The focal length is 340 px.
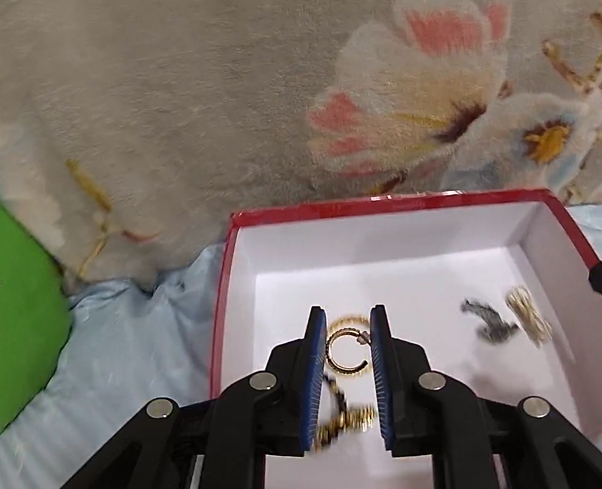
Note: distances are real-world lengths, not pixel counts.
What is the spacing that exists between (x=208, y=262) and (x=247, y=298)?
0.222ft

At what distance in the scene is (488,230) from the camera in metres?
0.328

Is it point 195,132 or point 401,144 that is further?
point 401,144

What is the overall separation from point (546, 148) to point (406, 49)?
207mm

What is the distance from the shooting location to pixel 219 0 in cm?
18.6

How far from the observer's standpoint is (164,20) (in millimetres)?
191

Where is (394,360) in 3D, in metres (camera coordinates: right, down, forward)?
(0.025, 0.032, 0.088)

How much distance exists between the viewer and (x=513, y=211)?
0.308 metres

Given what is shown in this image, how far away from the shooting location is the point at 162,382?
0.925ft

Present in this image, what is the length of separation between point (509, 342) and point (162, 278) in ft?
1.254

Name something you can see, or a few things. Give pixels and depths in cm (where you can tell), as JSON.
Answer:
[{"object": "dark beaded ring", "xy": [336, 400]}, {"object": "grey floral blanket", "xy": [236, 60], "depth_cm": 22.3}, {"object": "gold open ring", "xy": [347, 351]}, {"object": "grey earring", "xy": [489, 325], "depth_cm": 28.9}]

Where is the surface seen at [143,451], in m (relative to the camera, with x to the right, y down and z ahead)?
(-0.034, 0.043, 0.057)

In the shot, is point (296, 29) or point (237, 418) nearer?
point (237, 418)

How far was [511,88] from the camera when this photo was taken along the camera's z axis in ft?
0.806

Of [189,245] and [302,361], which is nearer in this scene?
[302,361]

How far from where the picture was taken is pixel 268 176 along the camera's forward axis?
315 millimetres

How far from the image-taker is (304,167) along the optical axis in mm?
309

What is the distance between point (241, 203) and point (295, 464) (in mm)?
243
